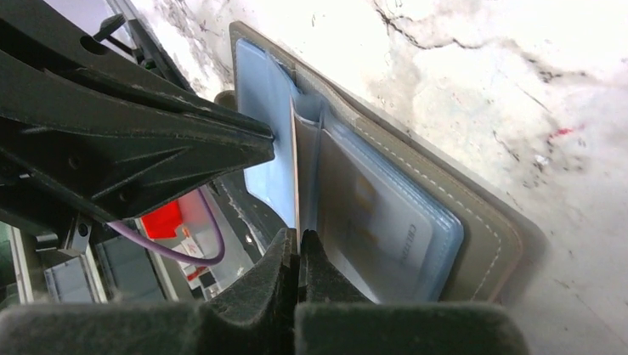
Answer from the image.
Input: Could you tell me how far apart pixel (497,216) and pixel (393,240) really are?
Output: ~0.035 m
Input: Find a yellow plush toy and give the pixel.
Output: I can't find the yellow plush toy in this picture.
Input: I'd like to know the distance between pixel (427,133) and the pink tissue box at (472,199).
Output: I'd need a view that shows the pink tissue box, and this one doesn't.
Input: distance pixel (48,221) and pixel (597,138)
Output: 0.184 m
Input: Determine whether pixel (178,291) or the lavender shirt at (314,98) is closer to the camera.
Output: This photo doesn't show any lavender shirt.
